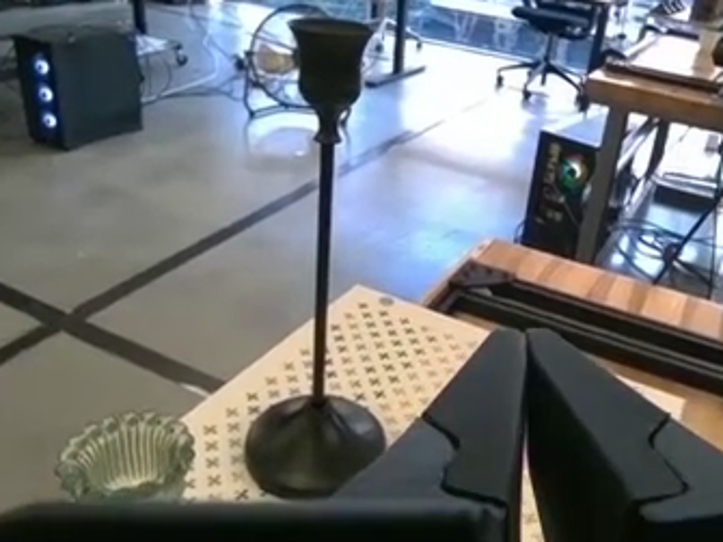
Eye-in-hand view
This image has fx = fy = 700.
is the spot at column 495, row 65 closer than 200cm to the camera no
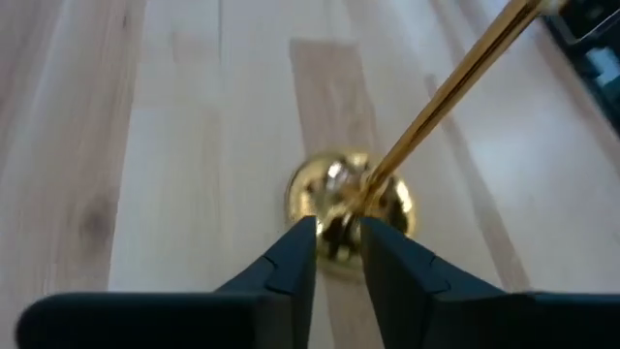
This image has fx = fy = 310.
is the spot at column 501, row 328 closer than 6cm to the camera yes
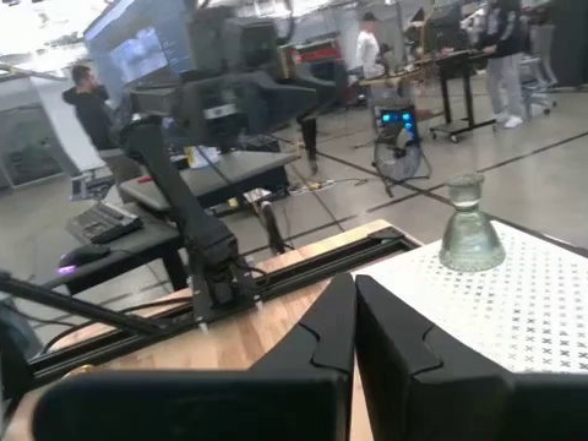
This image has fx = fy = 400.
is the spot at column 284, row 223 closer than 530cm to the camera yes
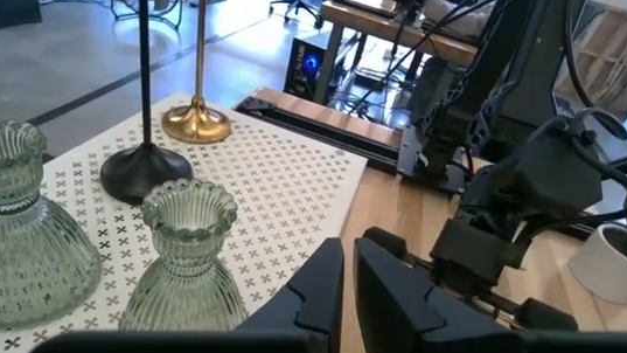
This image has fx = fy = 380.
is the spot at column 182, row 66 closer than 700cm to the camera yes
